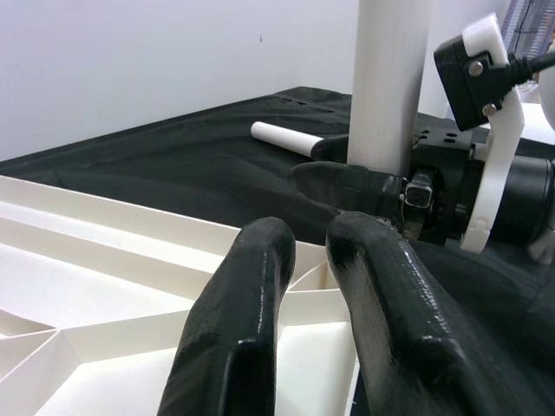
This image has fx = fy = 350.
### Say whether point (356, 335) sits closer to the lens than point (161, 219) does. True or false?
true

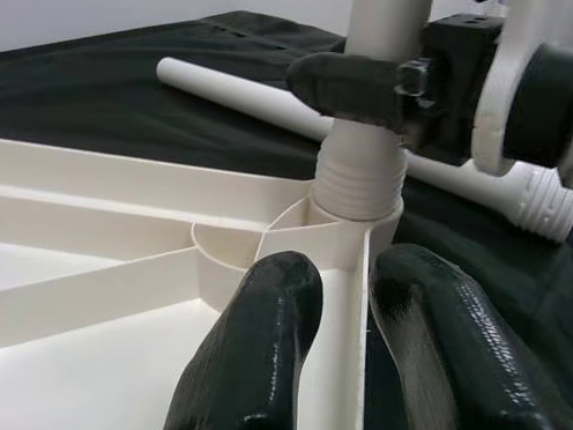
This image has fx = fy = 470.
### Say whether point (238, 38) sits closer to the lens than point (104, 186) does. True or false?
false

